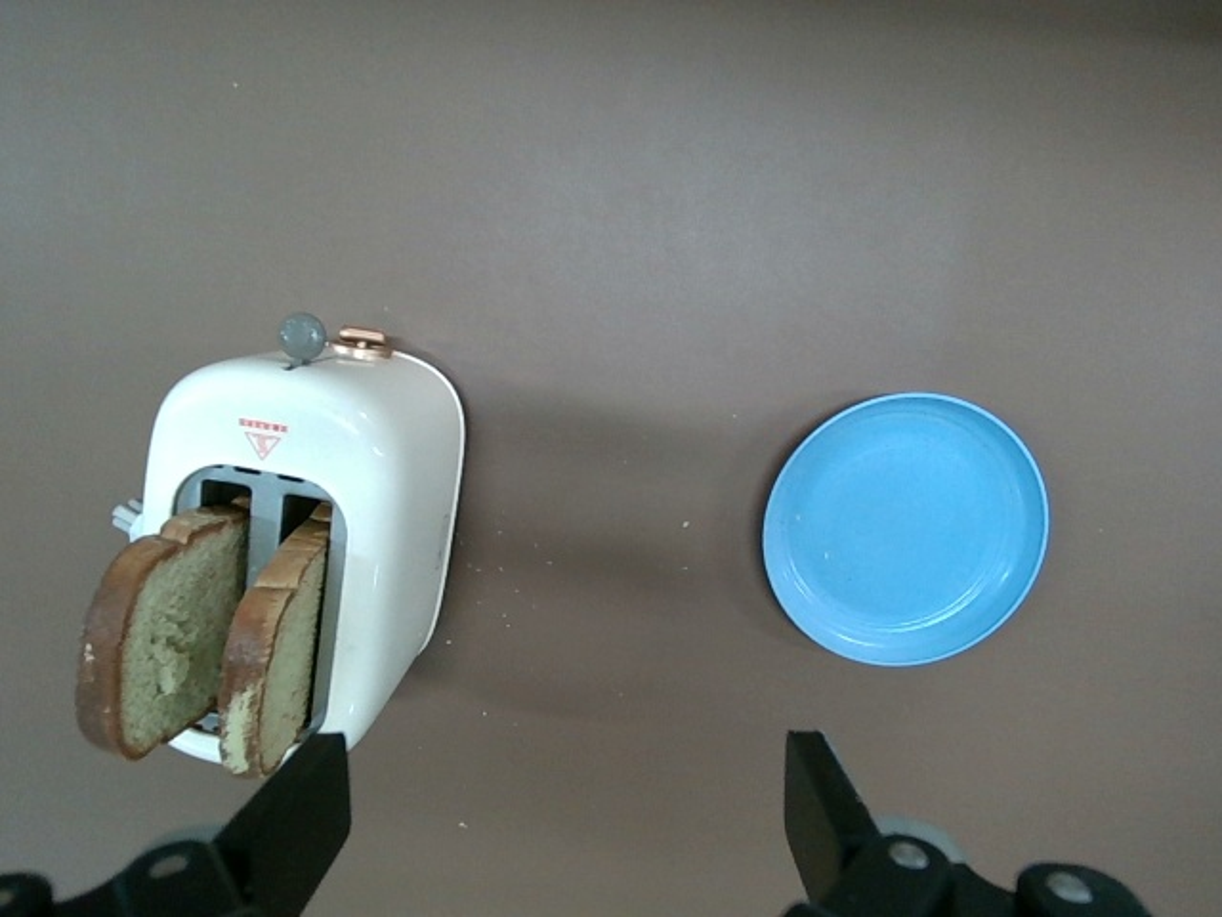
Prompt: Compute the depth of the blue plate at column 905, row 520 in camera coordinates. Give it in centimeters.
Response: It's roughly 52.9 centimeters from the lens.

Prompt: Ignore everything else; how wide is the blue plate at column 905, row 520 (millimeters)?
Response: Just about 198 millimeters.

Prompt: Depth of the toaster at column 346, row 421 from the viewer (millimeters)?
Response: Approximately 360 millimeters.

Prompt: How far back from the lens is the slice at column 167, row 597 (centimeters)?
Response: 33.0 centimeters or so.

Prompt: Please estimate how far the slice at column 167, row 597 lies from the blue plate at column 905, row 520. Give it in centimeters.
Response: approx 45.6 centimeters

